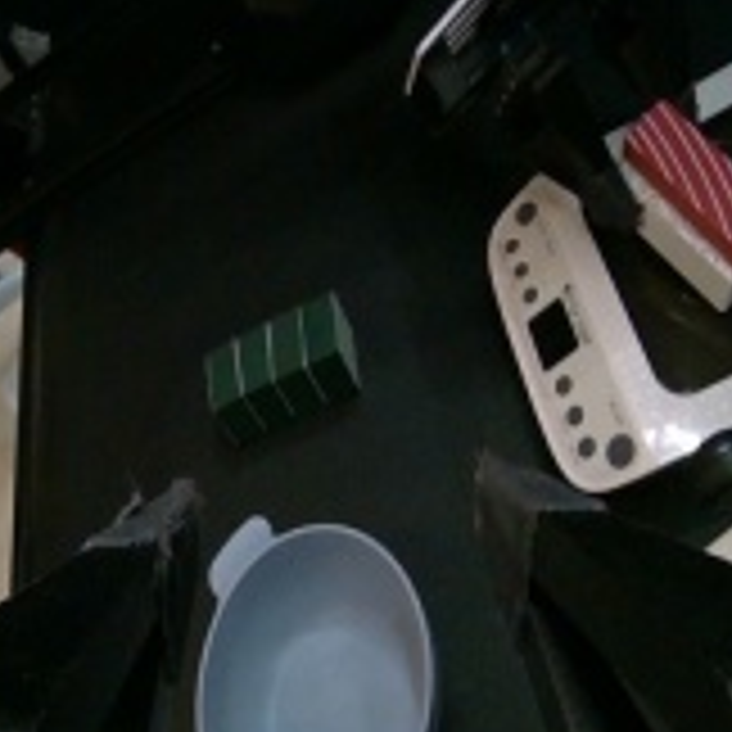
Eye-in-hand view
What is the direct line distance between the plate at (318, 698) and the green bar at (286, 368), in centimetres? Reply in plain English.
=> The distance from the plate at (318, 698) to the green bar at (286, 368) is 15.7 cm.
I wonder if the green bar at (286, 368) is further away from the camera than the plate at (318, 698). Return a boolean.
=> true
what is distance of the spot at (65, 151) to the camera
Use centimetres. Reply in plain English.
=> Seen from the camera, the spot at (65, 151) lies at a depth of 74.1 cm.
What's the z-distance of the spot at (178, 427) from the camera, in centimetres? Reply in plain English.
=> The depth of the spot at (178, 427) is 51.2 cm.
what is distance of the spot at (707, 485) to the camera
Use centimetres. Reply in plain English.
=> The camera sees the spot at (707, 485) at a depth of 19.4 cm.
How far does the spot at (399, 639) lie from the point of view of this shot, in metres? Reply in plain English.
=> Relative to the camera, the spot at (399, 639) sits at a depth of 0.362 m.
